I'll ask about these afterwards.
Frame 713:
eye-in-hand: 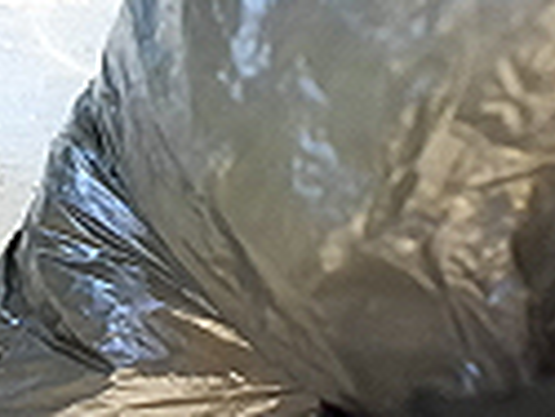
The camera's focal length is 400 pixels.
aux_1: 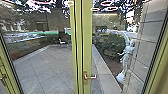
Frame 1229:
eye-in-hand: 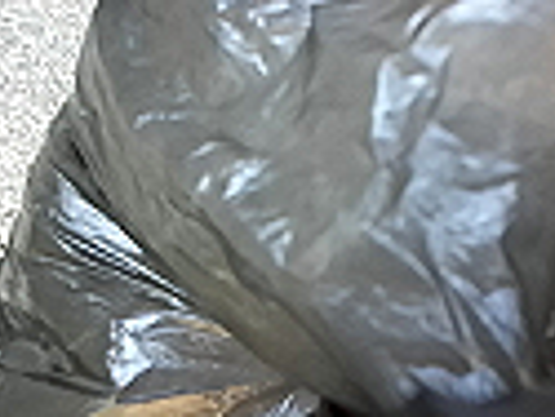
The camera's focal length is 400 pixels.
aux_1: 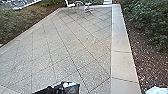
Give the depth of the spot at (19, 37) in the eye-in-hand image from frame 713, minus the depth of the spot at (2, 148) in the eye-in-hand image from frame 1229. -13.3cm
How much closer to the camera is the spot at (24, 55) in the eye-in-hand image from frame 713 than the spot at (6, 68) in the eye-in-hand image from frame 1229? 14.2cm
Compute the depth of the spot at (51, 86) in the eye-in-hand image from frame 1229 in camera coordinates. Approximately 72.1cm
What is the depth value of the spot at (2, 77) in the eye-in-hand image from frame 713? Approximately 54.9cm
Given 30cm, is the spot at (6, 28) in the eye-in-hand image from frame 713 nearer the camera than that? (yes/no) No
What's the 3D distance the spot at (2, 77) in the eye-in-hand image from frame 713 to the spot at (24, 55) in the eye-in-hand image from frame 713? Approximately 4.2cm
